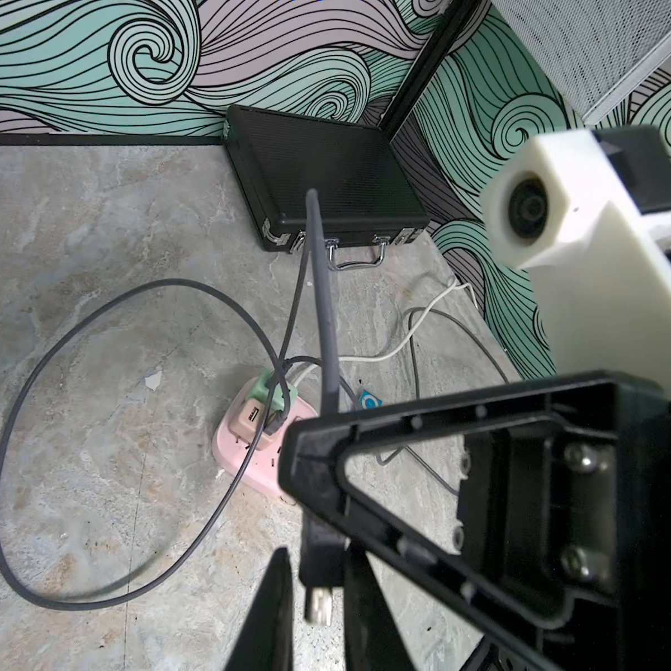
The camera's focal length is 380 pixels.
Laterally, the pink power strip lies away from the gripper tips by 9 cm to the left.
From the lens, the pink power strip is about 37 cm away.
